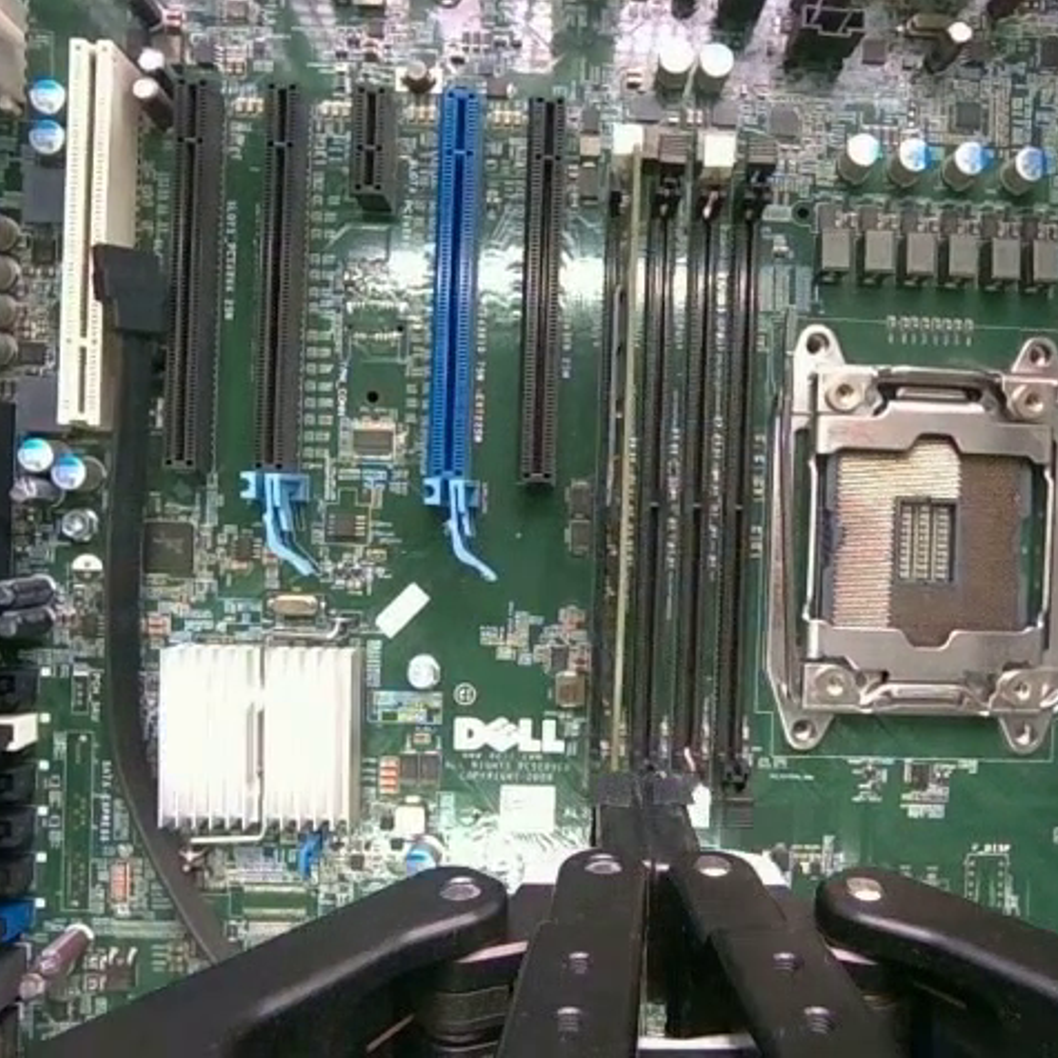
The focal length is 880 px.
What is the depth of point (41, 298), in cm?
20.6
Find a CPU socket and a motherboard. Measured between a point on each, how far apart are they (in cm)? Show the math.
CPU socket: at (921, 481), depth ≈ 21.3 cm
Motherboard: at (616, 412), depth ≈ 20.9 cm
Difference in the image plane ≈ 7.6 cm
Depth difference = 21.3 − 20.9 = 0.4 cm
Total distance = √(difference in the image plane² + depth difference²) = √(7.6² + 0.4²) = 7.6 cm
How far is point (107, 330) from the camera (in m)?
0.191
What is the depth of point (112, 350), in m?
0.193
